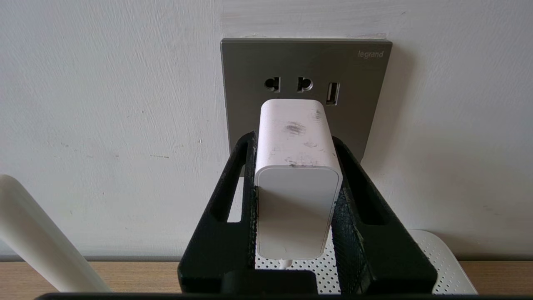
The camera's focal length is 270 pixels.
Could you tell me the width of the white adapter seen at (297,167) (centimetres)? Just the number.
2.9

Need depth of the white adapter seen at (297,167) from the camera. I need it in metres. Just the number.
0.088

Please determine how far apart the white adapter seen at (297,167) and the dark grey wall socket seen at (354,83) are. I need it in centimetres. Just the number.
8.0

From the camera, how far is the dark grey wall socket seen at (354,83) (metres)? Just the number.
0.145

